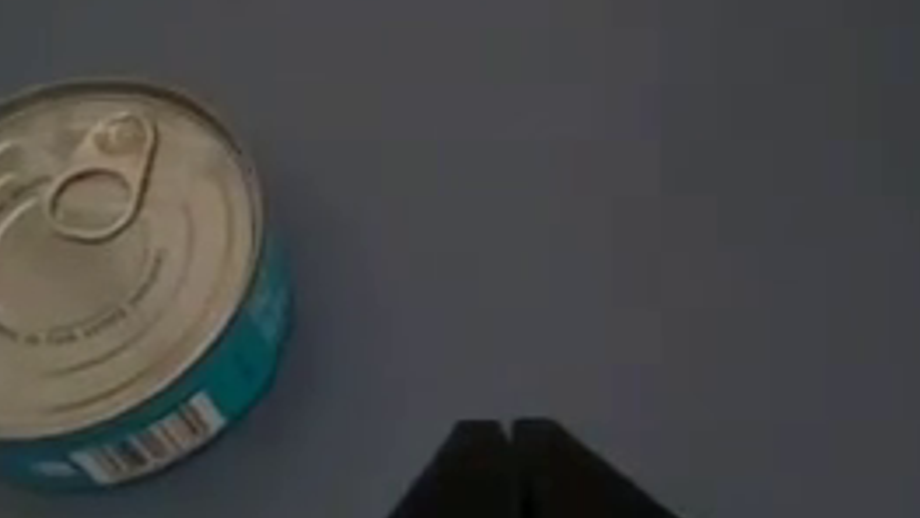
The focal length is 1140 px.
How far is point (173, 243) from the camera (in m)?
0.234
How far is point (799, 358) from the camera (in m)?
0.234
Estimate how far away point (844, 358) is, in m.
0.232
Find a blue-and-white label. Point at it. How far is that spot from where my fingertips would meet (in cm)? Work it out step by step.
Where the fingertips would meet: at (498, 465), depth ≈ 10.9 cm
Blue-and-white label: at (120, 453), depth ≈ 22.6 cm
Forward = object depth − fingertip depth = 22.6 − 10.9 = 11.7 cm
Right of the fingertips ≈ -6.3 cm
Down from the fingertips ≈ 1.7 cm
Straight-line distance = √(forward² + right² + down²) = √(11.7² + (-6.3)² + 1.7²) = 13.4 cm
